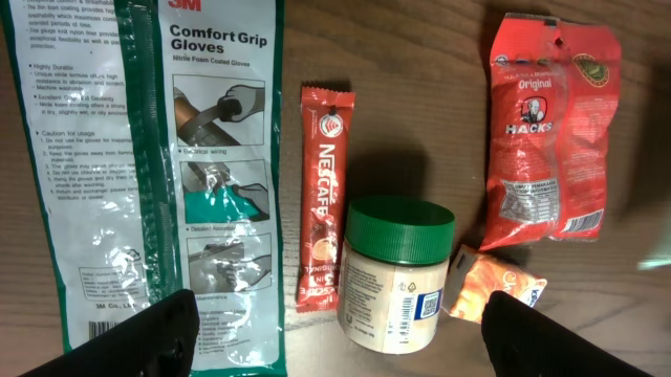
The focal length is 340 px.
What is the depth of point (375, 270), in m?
0.189
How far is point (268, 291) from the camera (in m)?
0.229
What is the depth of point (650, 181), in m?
0.301
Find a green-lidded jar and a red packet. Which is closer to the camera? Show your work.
Green-lidded jar: at (399, 234), depth ≈ 18.3 cm
Red packet: at (327, 106), depth ≈ 21.0 cm
Depths: 18.3 < 21.0
Closer to the camera: green-lidded jar
